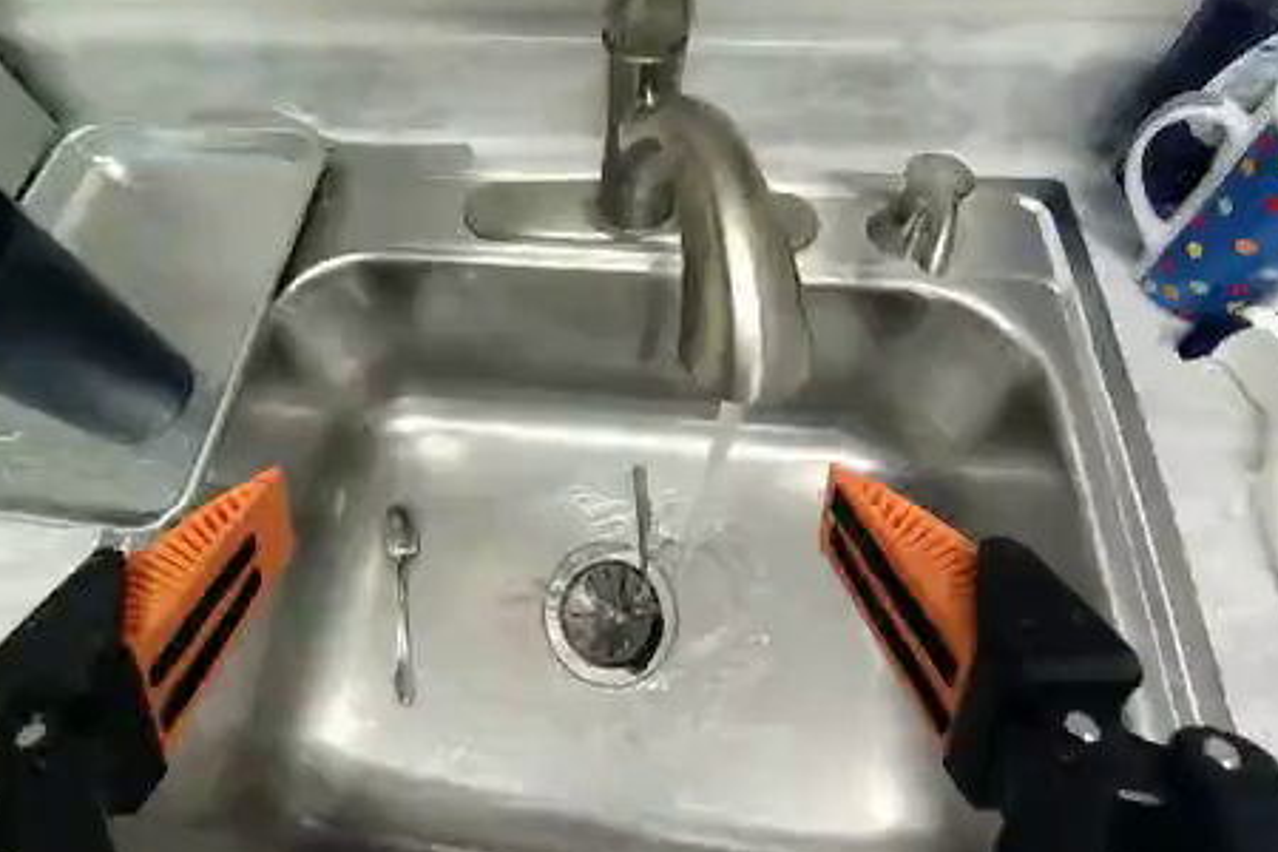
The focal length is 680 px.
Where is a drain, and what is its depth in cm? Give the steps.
Position in the image: (609, 612)
Opposite edges: (546, 614), (671, 614)
Size in pixels = 671 - 546 = 125 px
Physical size ≈ 10.5 cm
Distance from the camera = focal length · physical size / size in pixels = 680 · 10.5 / 125 = 57.1 cm
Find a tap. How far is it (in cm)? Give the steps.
Position in the image: (915, 222)
Opposite edges: (901, 256), (951, 157)
Size in pixels = √((951 - 901)² + (256 - 157)²) = 111 px
Physical size ≈ 7.1 cm
Distance from the camera = focal length · physical size / size in pixels = 680 · 7.1 / 111 = 43.5 cm
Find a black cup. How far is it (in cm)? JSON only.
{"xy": [1, 274], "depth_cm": 31.1}
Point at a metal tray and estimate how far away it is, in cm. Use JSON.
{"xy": [186, 214], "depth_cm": 54.8}
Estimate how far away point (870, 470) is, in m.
0.57
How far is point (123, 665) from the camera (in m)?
0.12
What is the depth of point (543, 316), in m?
0.55
